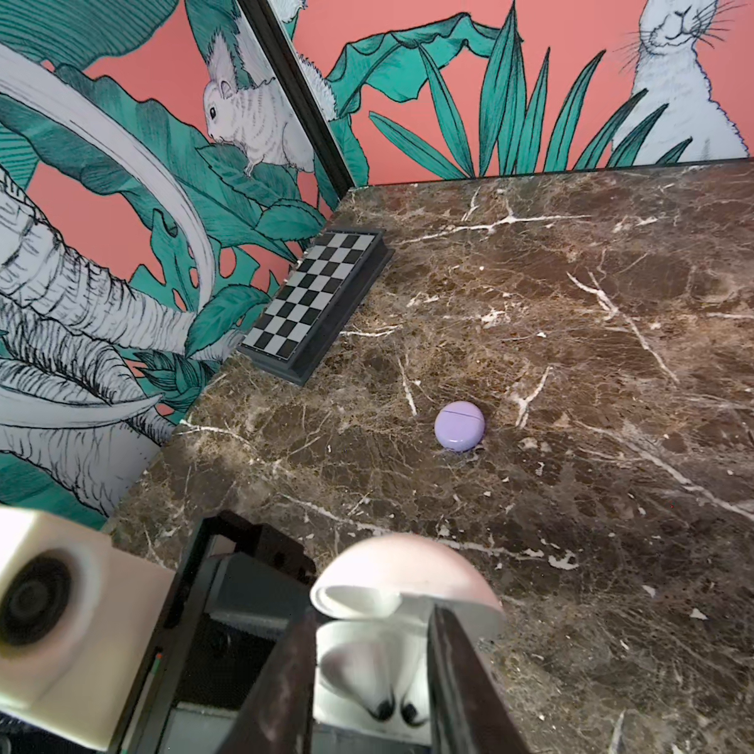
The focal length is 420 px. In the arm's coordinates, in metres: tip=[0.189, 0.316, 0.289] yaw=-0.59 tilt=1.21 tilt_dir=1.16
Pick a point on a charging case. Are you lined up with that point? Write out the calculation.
Charging case: pixel (396, 574)
Spot straight below the gripper: (388, 645)
Gap right in the image ≈ 0.008 m
Gap up in the image ≈ 0.011 m
Image right, in the arm's axes = (cos(yaw), sin(yaw)) = (cos(-0.59), sin(-0.59)) = (0.831, -0.556)
Image up, in the arm's axes = (-sin(yaw), cos(yaw)) = (0.556, 0.831)
Move = gap right · image right + gap up · image up = 0.008 · (0.831, -0.556) + 0.011 · (0.556, 0.831) = (0.013, 0.005) m
New position = tip + move = (0.189, 0.316) + (0.013, 0.005) = (0.202, 0.321) m
Distance to move = √(0.013² + 0.005²) = 0.014 m
Lined up (within 0.02 m)? 0.014 < 0.02, so yes
